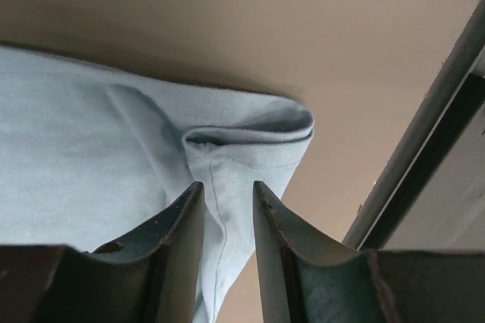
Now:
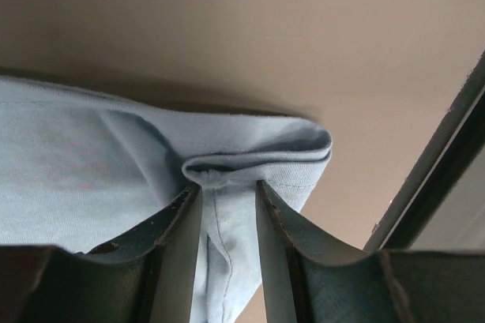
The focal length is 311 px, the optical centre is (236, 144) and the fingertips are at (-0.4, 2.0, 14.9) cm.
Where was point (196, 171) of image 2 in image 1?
[195, 142]
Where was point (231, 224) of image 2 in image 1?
[226, 197]
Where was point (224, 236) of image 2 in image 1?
[221, 209]
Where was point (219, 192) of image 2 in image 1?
[216, 167]
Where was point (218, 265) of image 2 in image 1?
[213, 234]
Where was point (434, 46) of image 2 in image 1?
[409, 35]
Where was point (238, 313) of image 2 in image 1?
[230, 283]
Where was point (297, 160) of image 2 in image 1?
[284, 140]
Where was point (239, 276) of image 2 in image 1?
[232, 245]
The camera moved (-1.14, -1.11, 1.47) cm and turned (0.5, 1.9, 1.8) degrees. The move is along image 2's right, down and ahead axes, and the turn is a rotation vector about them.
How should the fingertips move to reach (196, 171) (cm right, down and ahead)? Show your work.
In image 1: (195, 142)
Lens distortion: small
Corrected for the turn = (195, 142) rotated by (-0.5, -1.9, -1.8) degrees = (184, 146)
Disparity in y = 146 - 171 = -25 px
Pixels from centre = 146 - 144 = 2 px
Depth = (focal length × move down - pixels from centre × move ahead) / disparity = (311 × (-1.11) - 2 × 1.47) / (-25) = (-345.21 - 2.94) / (-25) = -348.15 / (-25) = 13.9 cm
Right of the camera = (x - centre x) × depth / focal length = (196 - 236) × 13.9 / 311 = -1.8 cm
Down from the camera = (y - centre y) × depth / focal length = (171 - 144) × 13.9 / 311 = 1.2 cm
Offset = (right, down, depth) - fingertips = (-1.8, 1.2, 13.9) - (-0.4, 2.0, 14.9) = (-1.4, -0.8, -1.0) cm
Between the fingers? maybe
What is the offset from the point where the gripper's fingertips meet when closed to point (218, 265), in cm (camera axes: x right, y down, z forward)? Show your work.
In image 1: (213, 234)
Lens distortion: small
Corrected for the turn = (213, 234) rotated by (-0.5, -1.9, -1.8) degrees = (205, 238)
Disparity in y = 238 - 265 = -27 px
Pixels from centre = 238 - 144 = 94 px
Depth = (focal length × move down - pixels from centre × move ahead) / disparity = (311 × (-1.11) - 94 × 1.47) / (-27) = (-345.21 - 138.18) / (-27) = -483.39 / (-27) = 17.9 cm
Right of the camera = (x - centre x) × depth / focal length = (218 - 236) × 17.9 / 311 = -1.0 cm
Down from the camera = (y - centre y) × depth / focal length = (265 - 144) × 17.9 / 311 = 7.0 cm
Offset = (right, down, depth) - fingertips = (-1.0, 7.0, 17.9) - (-0.4, 2.0, 14.9) = (-0.6, 5.0, 3.0) cm
Between the fingers? no
